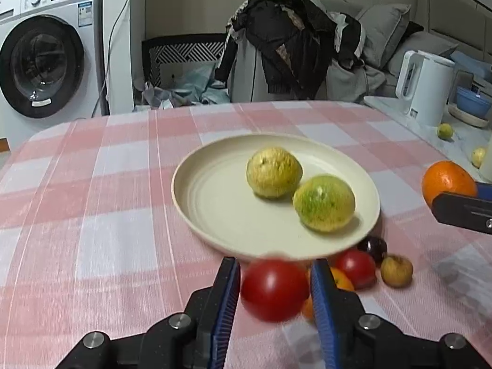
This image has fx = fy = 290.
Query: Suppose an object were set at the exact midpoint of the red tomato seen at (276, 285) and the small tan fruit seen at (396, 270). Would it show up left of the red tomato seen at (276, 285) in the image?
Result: no
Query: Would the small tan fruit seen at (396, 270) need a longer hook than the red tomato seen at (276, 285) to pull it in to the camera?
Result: yes
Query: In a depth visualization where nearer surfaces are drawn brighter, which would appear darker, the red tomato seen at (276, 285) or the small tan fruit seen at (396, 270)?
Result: the small tan fruit
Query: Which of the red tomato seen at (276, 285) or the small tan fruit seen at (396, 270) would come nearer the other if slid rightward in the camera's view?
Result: the red tomato
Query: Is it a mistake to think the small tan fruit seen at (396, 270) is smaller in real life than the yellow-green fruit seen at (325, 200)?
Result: no
